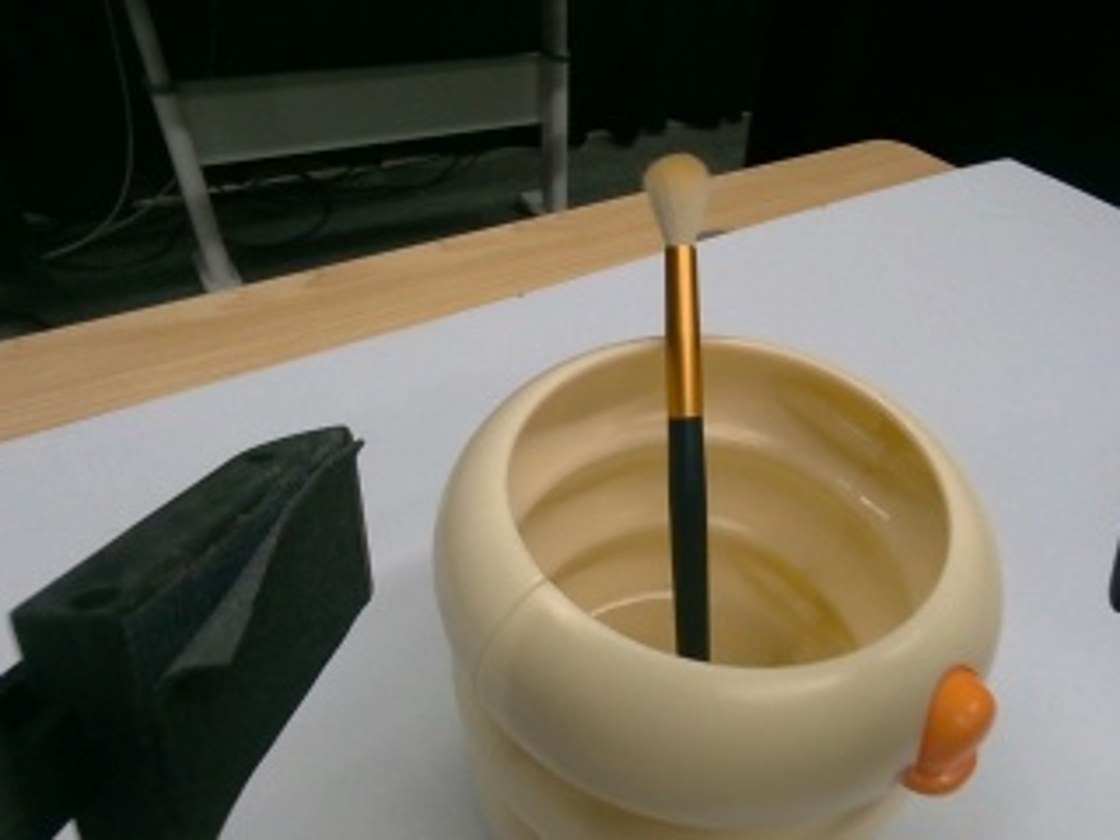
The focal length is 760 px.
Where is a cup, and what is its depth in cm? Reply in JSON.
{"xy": [768, 743], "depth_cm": 10.3}
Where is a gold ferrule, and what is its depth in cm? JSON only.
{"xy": [684, 334], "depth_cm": 15.8}
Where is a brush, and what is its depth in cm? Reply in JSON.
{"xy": [691, 600], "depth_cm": 15.8}
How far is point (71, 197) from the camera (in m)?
1.331
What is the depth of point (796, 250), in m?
0.405
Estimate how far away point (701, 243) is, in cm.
39.8
